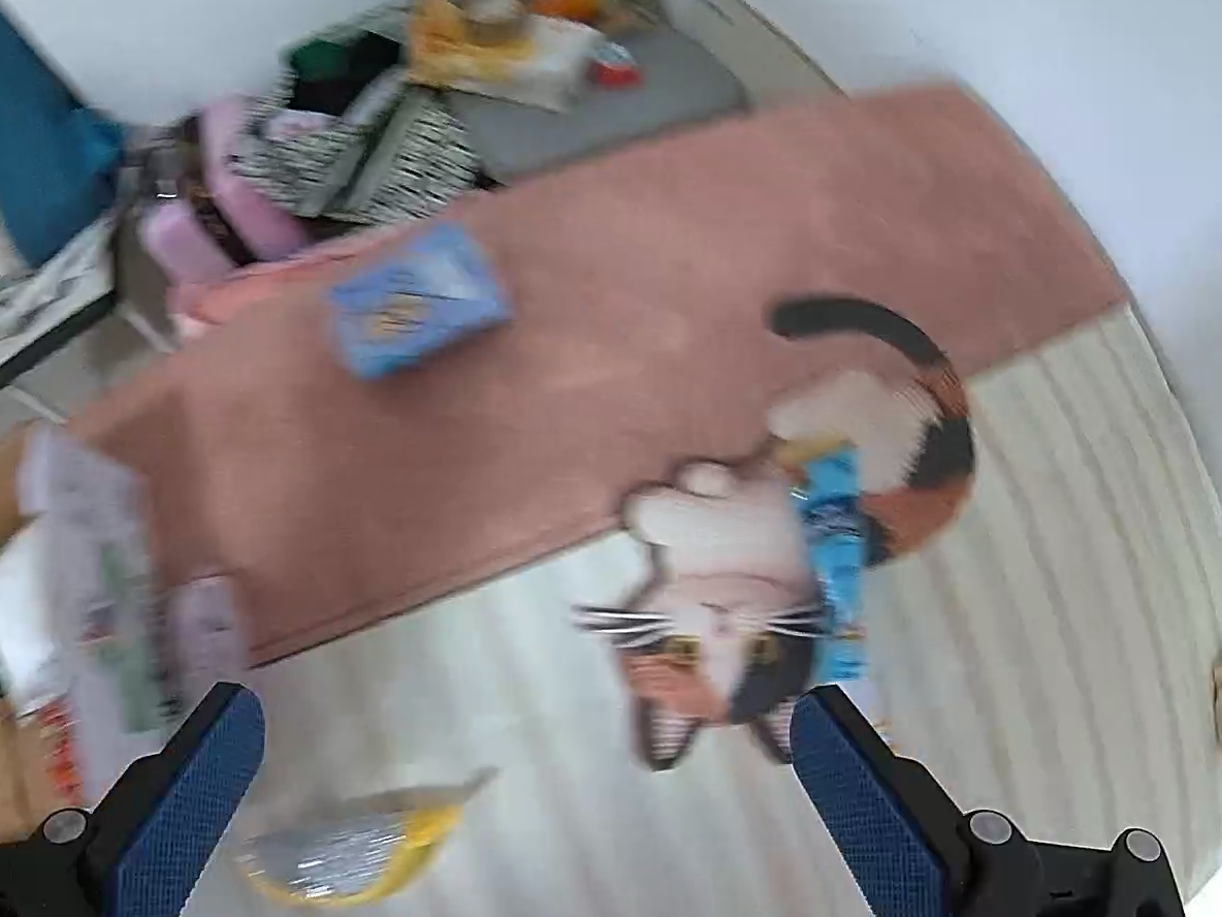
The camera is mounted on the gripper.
Operator: gripper aperture needed for the blue packet at column 435, row 292?
A. 3.9in
B. 1.9in
Robot: A.
Operator: How far does the camera sit from the blue packet at column 435, row 292?
A. 3.1in
B. 8.4in
C. 13.8in
D. 5.1in
Robot: C.
